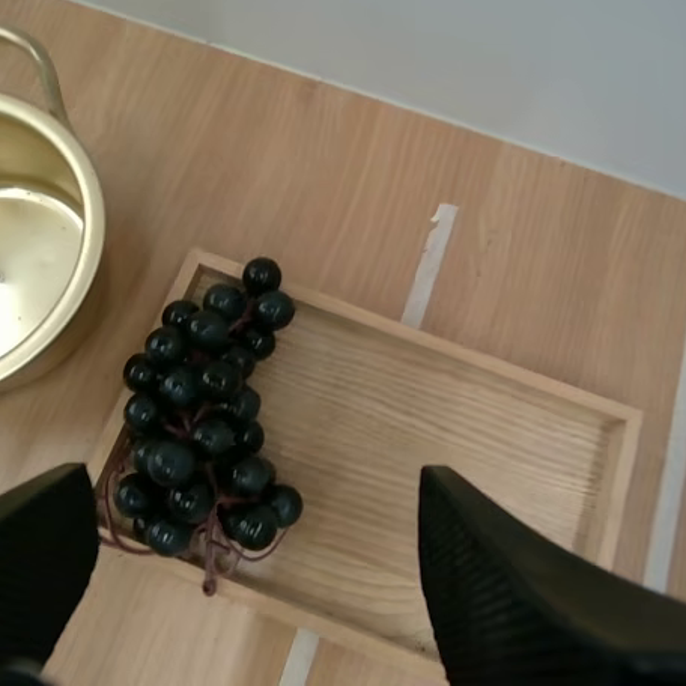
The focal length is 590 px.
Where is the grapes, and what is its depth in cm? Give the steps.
Pixel: (205, 409)
Endpoints: (192, 301), (203, 591)
Size in pixels = √((203 − 192)² + (591 − 301)²) = 290 px
True size ≈ 14.2 cm
Distance from the camera = focal length × true size / size in pixels = 590 × 14.2 / 290 = 28.9 cm
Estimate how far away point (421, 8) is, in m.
0.31
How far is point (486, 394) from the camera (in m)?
0.32
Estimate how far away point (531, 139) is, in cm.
37.0
